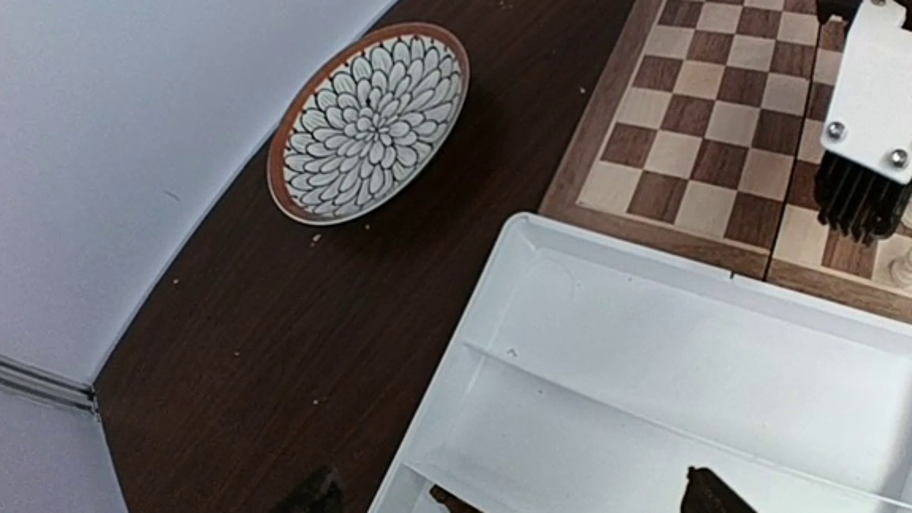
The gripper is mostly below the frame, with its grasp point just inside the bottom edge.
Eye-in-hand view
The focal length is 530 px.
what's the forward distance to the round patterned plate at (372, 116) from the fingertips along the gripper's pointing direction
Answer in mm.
397 millimetres.
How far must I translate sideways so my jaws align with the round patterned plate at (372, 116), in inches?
Left: 5.0 inches.
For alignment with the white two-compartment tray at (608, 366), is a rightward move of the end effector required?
Yes.
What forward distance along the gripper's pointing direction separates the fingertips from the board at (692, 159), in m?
0.233 metres.
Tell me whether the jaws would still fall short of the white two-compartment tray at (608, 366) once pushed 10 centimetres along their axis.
Yes.
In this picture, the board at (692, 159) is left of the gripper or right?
Right.
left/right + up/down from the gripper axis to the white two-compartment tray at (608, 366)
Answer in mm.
Right: 55 millimetres and down: 108 millimetres.
